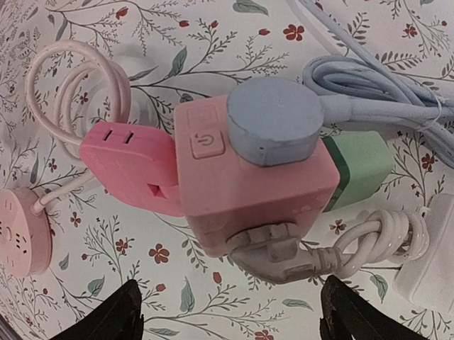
The displacement from the fingertips to the white power strip in the end-effector frame is 15.4 centimeters right, 4.8 centimeters down and 2.0 centimeters forward.
